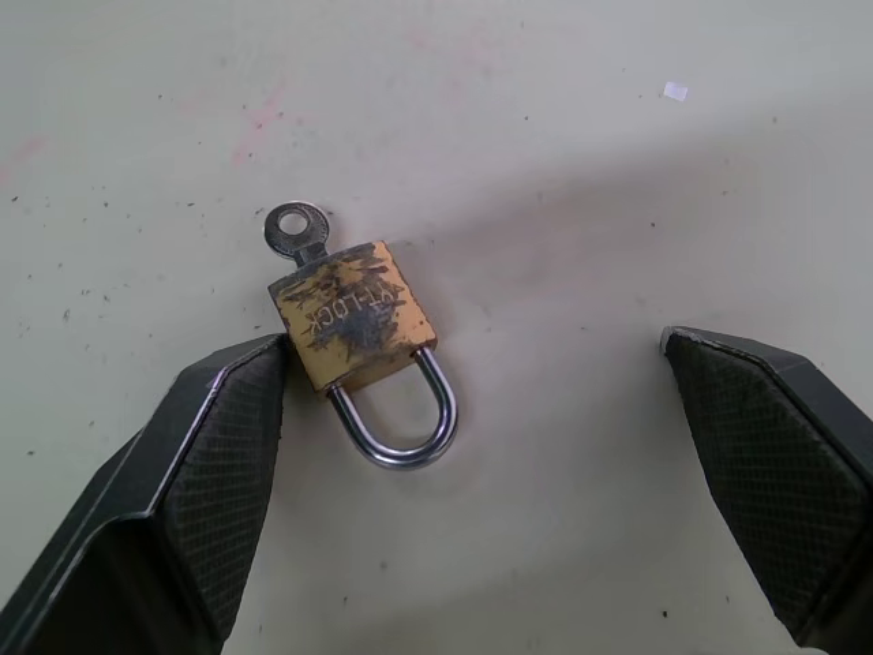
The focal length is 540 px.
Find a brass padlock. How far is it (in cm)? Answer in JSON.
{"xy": [356, 321], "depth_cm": 9.4}
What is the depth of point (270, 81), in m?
0.125
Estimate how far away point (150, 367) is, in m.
0.104
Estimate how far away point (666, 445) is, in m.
0.095
